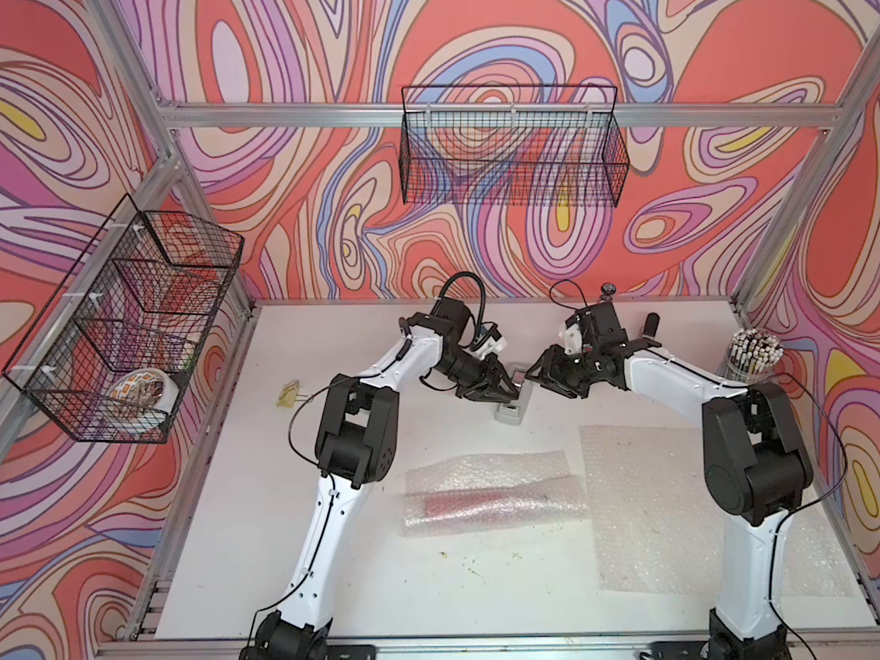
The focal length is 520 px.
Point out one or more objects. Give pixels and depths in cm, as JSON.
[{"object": "tape roll in basket", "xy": [139, 387], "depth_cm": 73.6}]
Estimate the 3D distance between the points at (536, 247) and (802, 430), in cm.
66.7
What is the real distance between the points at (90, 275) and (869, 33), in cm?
124.4
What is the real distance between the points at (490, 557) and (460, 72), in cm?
81.8
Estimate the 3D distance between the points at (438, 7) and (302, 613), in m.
0.894
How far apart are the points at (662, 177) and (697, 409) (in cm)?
60.9
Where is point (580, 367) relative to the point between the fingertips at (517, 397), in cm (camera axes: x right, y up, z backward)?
9.4, 6.2, 12.6
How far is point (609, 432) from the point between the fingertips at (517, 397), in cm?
19.2
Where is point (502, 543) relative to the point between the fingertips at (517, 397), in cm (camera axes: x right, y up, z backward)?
-3.6, -23.4, 12.3
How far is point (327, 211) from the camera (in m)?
1.081
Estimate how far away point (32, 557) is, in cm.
66.4
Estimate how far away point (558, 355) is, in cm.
90.9
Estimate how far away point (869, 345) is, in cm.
86.6
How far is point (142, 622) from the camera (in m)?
0.816
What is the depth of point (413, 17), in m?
0.822
